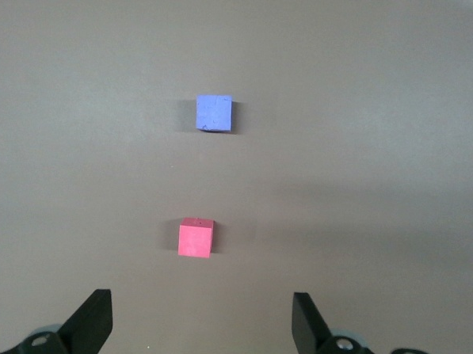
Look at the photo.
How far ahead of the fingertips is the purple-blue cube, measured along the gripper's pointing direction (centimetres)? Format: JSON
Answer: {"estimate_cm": 38.9}
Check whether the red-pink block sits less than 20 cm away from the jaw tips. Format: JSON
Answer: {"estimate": false}
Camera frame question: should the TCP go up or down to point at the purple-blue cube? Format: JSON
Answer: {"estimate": "up"}
